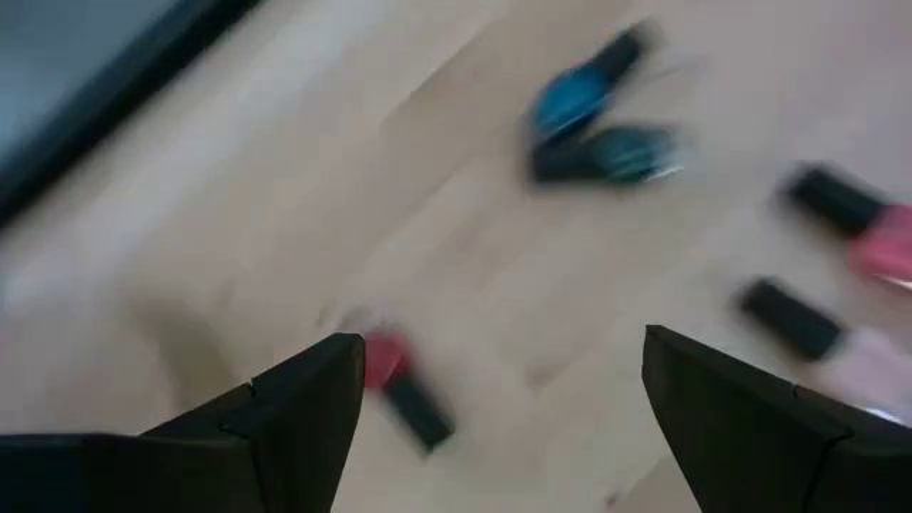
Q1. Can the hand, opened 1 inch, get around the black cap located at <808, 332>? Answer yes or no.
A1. yes

